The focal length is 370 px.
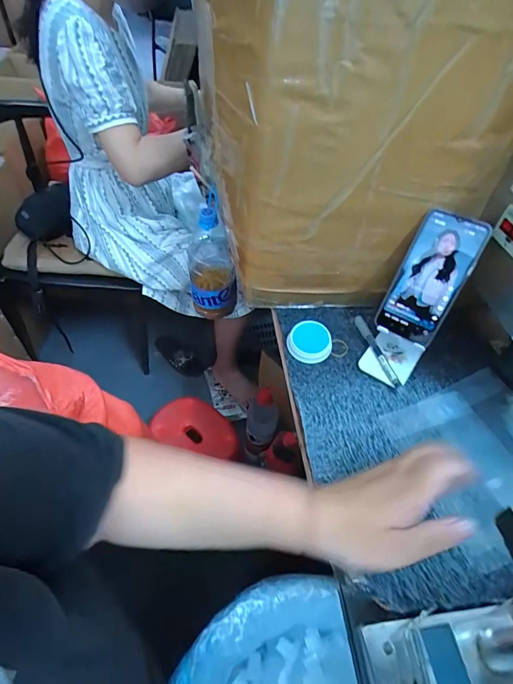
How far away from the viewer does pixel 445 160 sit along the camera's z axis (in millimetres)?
414

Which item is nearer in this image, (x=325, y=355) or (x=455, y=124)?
(x=455, y=124)

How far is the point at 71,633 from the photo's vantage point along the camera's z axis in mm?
302

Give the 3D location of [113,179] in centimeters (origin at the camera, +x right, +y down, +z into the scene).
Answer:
(-34.6, -39.4, 89.2)

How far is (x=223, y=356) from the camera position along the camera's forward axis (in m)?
1.234

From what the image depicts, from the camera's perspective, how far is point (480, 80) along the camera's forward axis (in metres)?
0.363

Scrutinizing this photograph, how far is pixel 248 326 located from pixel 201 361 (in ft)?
0.694

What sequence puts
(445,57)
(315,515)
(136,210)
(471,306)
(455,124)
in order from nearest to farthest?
(315,515) < (445,57) < (455,124) < (471,306) < (136,210)

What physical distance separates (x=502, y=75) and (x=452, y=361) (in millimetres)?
342

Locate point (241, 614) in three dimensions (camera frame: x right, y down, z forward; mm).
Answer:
(-18, 338, 457)

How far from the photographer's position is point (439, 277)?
18.11 inches

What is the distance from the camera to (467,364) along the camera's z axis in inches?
21.16

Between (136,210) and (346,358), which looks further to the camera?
(136,210)

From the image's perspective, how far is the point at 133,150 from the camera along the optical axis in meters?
0.747

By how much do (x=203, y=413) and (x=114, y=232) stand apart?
0.557 metres

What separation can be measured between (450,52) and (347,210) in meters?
0.170

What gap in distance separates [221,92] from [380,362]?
1.375 ft

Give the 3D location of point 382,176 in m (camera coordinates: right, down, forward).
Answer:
(0.147, -0.192, 0.427)

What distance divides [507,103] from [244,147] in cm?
28.4

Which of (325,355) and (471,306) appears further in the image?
(471,306)

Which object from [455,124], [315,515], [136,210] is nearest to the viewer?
[315,515]

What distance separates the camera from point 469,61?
0.354 meters

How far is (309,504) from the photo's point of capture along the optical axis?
32.8 cm
